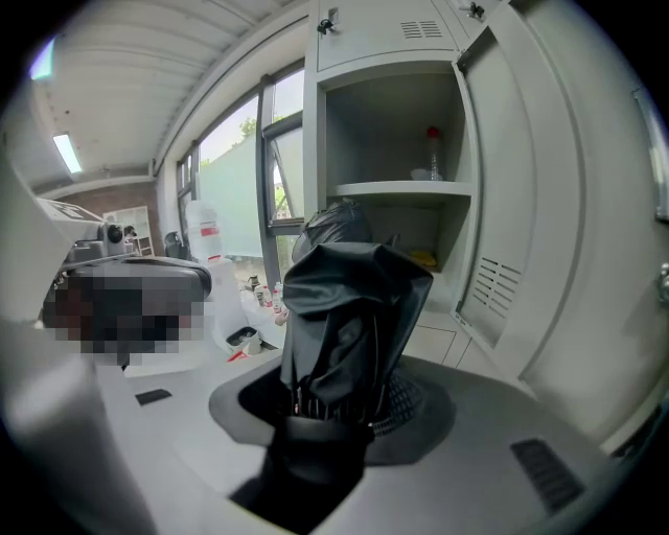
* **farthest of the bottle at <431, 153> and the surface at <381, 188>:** The bottle at <431, 153>.
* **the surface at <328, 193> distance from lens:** 302 millimetres.
